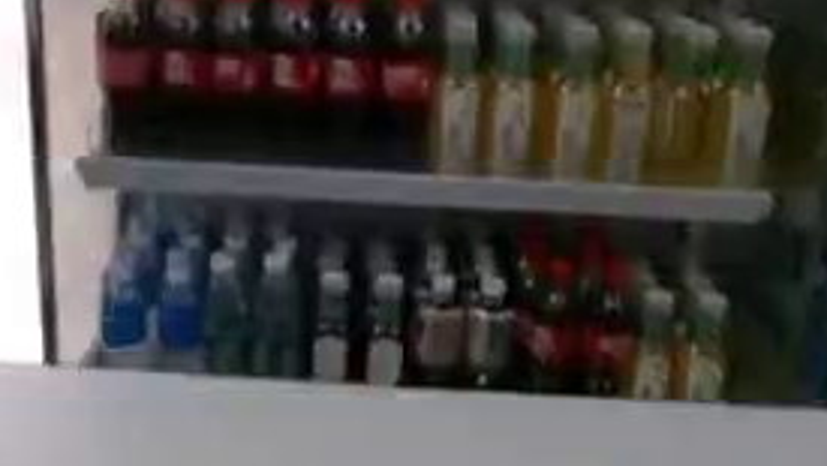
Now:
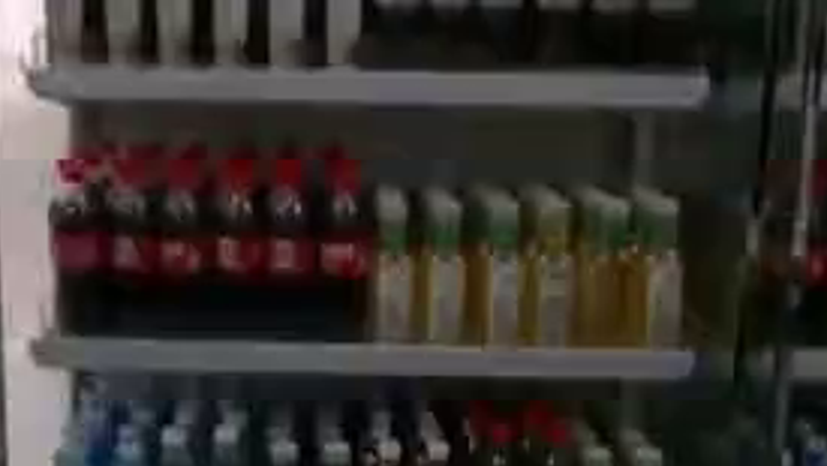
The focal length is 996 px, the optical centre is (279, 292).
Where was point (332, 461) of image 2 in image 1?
[384, 294]
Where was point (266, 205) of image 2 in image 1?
[325, 22]
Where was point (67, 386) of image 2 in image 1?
[114, 208]
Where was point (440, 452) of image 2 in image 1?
[495, 289]
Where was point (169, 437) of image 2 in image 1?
[218, 263]
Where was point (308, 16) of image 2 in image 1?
out of view
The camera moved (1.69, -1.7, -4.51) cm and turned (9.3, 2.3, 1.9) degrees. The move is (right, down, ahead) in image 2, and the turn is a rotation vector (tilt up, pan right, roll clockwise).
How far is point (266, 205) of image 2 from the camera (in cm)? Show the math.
Same point in image 1: (325, 22)
Lens distortion: small
Without the rotation = (325, 22) rotated by (-9.3, -2.3, -1.9) degrees = (278, 189)
Shift in y = 189 - 205 = -16 px
Pixels from centre = 189 - 292 = -103 px
Depth = (focal length * move down - pixels from centre * move ahead) / shift = (996 * (-1.7) - (-103) * (-4.51)) / (-16) = (-1693.2 - 464.53) / (-16) = -2157.73 / (-16) = 134.9 cm
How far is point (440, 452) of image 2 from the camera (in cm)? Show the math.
Same point in image 1: (495, 289)
Lens distortion: small
Without the rotation = (495, 289) rotated by (-9.3, -2.3, -1.9) degrees = (458, 445)
Shift in x = 458 - 440 = 18 px
Pixels from centre = 458 - 279 = 179 px
Depth = (focal length * move right - pixels from centre * move ahead) / shift = (996 * 1.69 - 179 * (-4.51)) / 18 = (1683.24 - (-807.29)) / 18 = 2490.53 / 18 = 138.4 cm
